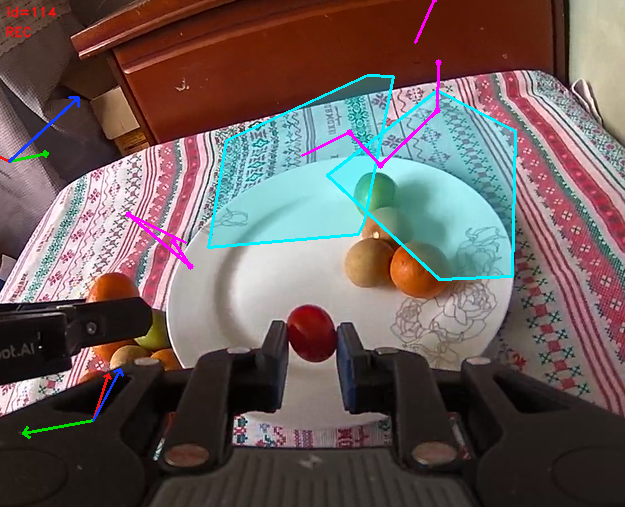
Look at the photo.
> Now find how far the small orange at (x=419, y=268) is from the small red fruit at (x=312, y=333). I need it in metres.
0.087 m or so.
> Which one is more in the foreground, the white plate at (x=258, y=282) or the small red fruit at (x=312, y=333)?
It looks like the small red fruit is nearer.
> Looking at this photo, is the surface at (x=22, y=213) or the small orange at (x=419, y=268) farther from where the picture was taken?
That would be the surface at (x=22, y=213).
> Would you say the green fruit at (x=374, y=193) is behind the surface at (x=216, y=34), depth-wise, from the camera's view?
No.
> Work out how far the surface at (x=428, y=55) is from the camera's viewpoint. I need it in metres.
I'd estimate 0.346 m.
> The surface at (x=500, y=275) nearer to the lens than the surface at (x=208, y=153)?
Yes.
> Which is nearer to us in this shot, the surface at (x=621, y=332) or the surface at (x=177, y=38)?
Should be the surface at (x=621, y=332).
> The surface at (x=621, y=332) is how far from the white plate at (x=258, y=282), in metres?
Roughly 0.212 m.
